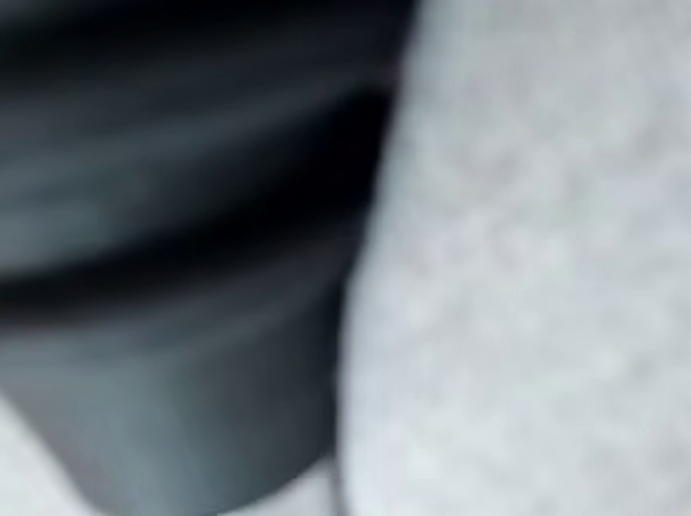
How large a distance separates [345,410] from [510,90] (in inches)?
1.44

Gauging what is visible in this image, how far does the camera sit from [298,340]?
0.251ft

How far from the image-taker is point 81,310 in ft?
0.229

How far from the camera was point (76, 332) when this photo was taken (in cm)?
7.0

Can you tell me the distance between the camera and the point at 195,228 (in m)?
0.070

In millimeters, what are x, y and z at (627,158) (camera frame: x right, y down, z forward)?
(26, -9, 69)

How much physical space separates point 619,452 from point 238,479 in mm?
40

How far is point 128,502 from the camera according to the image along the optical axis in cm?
8.2

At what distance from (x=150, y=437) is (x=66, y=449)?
1.1 centimetres

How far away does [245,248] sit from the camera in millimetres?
71

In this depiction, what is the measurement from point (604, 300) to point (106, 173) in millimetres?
46

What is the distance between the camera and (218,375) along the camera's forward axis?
75 mm

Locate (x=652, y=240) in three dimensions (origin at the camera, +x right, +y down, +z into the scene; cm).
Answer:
(2.8, -0.2, 6.8)

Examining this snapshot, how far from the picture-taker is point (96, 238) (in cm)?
7.1

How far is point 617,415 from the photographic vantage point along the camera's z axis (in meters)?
0.069

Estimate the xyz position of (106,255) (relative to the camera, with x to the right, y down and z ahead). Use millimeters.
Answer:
(-21, 0, 70)

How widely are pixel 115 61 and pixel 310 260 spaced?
0.023 meters
